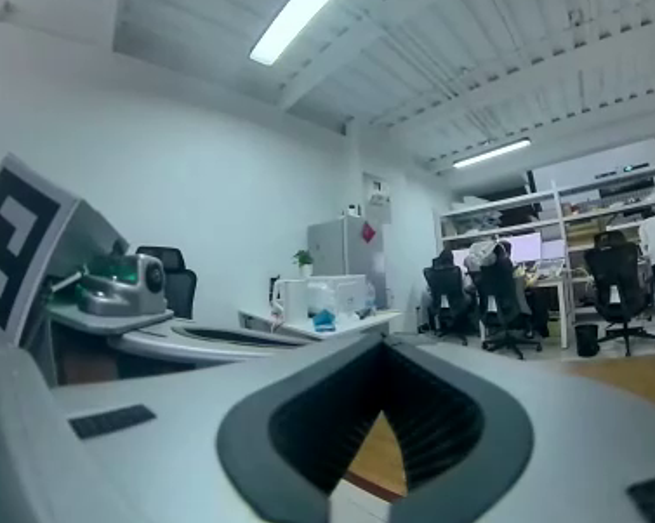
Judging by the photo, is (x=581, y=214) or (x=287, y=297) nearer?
(x=287, y=297)

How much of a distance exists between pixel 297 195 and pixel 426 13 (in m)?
2.00

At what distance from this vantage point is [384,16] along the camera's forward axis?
1.27 meters

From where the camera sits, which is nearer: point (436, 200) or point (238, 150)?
point (238, 150)

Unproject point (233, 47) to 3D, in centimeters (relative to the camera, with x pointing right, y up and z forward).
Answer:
(-88.9, 173.5, 174.6)

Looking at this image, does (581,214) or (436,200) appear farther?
(436,200)

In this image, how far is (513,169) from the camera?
3350mm

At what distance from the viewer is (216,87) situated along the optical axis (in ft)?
6.83

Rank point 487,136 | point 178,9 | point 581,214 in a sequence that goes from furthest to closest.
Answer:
point 487,136 > point 581,214 > point 178,9

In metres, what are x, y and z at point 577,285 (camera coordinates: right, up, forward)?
(3.325, -0.516, 2.612)

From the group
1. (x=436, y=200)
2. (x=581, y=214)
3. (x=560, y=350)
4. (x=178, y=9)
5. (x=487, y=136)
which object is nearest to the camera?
(x=178, y=9)

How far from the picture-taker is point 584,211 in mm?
2379

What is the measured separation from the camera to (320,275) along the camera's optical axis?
2.39 meters

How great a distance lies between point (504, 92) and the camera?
1.88 m

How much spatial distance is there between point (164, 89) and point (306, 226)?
1.81m

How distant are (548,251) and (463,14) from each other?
2674mm

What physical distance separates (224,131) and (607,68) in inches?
158.86

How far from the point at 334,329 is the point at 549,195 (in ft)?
11.29

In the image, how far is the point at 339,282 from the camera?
1614mm

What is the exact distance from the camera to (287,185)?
2.51 meters

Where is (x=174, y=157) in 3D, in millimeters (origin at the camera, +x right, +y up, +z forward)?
(-1262, 774, 1909)

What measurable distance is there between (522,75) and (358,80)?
170.7cm

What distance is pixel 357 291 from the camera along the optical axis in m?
1.67
